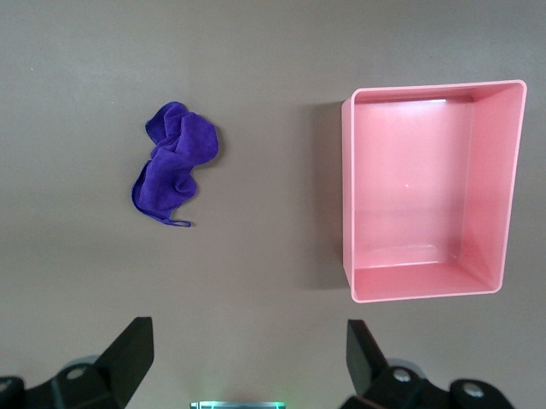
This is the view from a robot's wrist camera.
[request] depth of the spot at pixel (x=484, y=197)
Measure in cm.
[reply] About 54.5 cm.
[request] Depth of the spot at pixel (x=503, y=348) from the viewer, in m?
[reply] Roughly 0.670 m from the viewpoint.
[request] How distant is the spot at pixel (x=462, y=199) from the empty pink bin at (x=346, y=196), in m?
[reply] About 0.228 m, straight-line.
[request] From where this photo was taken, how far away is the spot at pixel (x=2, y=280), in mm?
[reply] 600 mm.
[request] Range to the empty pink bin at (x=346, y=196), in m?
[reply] Around 0.530 m.
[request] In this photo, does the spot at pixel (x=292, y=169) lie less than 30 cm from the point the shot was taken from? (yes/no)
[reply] No
